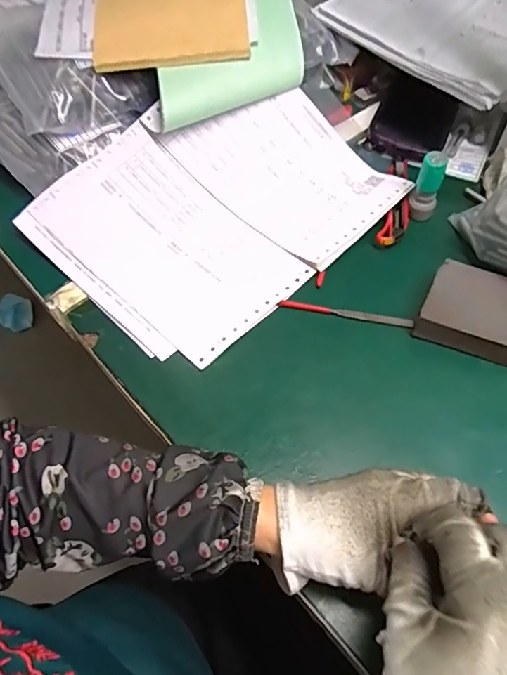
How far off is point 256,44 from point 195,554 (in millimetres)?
458

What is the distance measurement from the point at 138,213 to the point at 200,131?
0.357ft

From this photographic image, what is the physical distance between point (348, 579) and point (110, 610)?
0.819 ft

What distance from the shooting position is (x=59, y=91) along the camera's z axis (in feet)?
1.59

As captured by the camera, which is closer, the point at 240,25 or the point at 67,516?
the point at 67,516

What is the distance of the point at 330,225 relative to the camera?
1.534 ft

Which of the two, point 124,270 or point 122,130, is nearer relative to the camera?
point 124,270

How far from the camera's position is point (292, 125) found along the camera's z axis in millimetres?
518

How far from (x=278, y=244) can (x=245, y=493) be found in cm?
25.7

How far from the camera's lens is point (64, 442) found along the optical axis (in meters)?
0.30

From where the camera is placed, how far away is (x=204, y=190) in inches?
19.96

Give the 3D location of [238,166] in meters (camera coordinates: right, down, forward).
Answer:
(-0.015, -0.170, 0.510)

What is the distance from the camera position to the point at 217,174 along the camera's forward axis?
50.5 centimetres

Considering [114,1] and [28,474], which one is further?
[114,1]

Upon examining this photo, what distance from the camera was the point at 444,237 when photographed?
18.70 inches

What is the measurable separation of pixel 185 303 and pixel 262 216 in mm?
123

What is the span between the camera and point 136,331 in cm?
41.1

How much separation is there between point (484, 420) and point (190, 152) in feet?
1.21

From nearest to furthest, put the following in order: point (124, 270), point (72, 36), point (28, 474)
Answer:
point (28, 474) < point (124, 270) < point (72, 36)

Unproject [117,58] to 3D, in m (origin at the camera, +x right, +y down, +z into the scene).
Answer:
(-0.127, -0.259, 0.487)

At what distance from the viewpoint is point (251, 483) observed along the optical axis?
0.28m

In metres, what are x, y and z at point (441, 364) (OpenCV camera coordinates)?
(0.151, 0.023, 0.393)

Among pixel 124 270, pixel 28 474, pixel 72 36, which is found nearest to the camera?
pixel 28 474
